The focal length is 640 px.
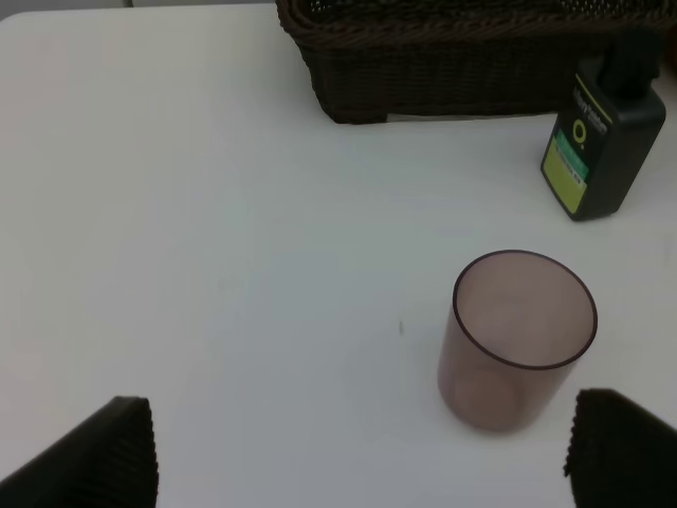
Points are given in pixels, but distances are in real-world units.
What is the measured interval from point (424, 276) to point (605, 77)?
6.57 inches

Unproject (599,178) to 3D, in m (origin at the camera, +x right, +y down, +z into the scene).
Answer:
(0.174, -0.047, 0.429)

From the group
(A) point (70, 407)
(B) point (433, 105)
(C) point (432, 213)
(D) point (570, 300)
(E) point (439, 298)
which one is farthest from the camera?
(B) point (433, 105)

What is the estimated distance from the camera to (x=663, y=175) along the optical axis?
1.655 ft

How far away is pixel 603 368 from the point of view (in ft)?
1.293

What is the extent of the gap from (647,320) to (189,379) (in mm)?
291

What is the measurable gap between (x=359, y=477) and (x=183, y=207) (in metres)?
0.236

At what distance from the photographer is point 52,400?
37.7 cm

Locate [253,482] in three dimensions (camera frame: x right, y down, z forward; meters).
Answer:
(-0.045, 0.125, 0.348)

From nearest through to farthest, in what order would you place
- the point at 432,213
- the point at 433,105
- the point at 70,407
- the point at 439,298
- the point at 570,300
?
1. the point at 570,300
2. the point at 70,407
3. the point at 439,298
4. the point at 432,213
5. the point at 433,105

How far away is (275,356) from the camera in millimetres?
398

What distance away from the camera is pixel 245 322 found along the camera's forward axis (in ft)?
1.356

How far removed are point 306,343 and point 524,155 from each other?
0.804 ft

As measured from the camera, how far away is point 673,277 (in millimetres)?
439

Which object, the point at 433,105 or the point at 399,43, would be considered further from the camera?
the point at 433,105

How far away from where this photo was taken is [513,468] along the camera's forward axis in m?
0.354

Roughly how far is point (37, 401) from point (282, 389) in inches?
5.57

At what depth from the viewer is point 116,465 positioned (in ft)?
0.314

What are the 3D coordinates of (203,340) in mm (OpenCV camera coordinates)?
(-83, 57, 404)

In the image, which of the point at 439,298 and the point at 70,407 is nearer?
the point at 70,407

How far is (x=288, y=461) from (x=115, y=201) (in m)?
0.240

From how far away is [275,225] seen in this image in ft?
1.532

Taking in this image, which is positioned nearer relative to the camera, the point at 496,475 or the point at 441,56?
the point at 496,475
